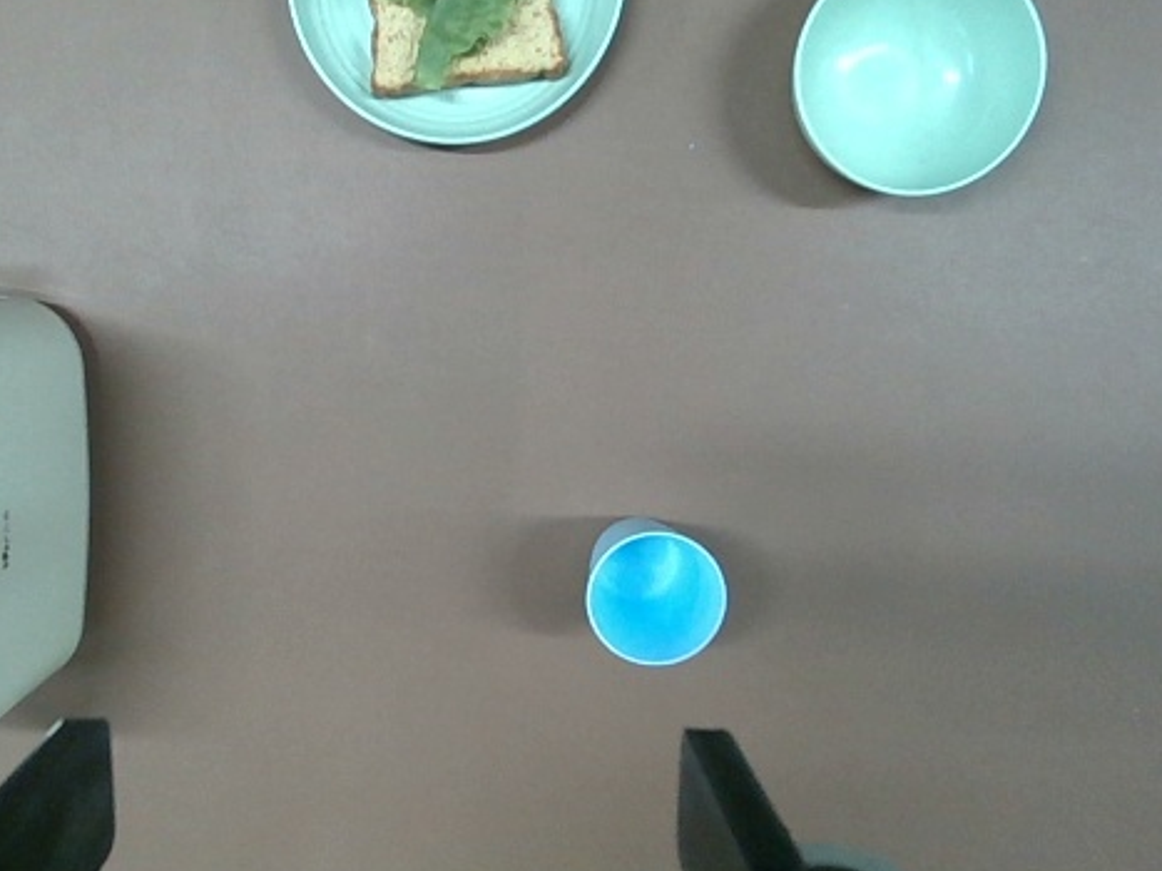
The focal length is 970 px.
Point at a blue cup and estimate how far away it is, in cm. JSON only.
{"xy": [658, 591], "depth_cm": 59.5}
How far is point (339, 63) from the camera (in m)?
0.580
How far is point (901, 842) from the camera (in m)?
0.633
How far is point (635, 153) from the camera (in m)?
0.591
